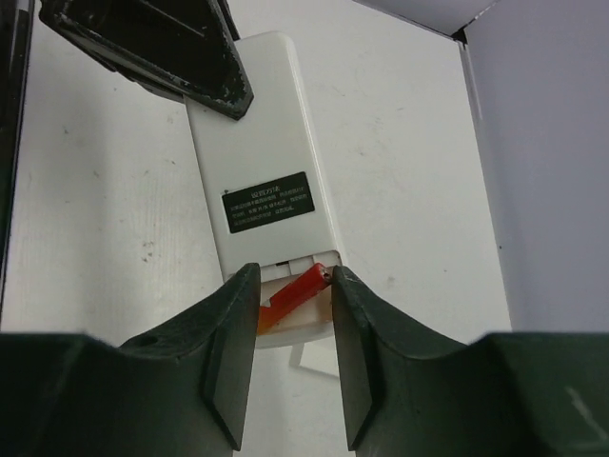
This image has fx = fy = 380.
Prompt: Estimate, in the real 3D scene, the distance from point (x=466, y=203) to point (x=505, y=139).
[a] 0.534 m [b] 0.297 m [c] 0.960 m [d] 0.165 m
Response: [d]

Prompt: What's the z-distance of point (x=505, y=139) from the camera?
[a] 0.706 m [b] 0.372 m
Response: [a]

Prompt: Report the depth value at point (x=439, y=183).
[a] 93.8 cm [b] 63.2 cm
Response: [b]

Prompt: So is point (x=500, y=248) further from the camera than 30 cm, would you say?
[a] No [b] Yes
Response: [b]

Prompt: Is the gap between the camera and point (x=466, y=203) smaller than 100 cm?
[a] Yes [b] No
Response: [a]

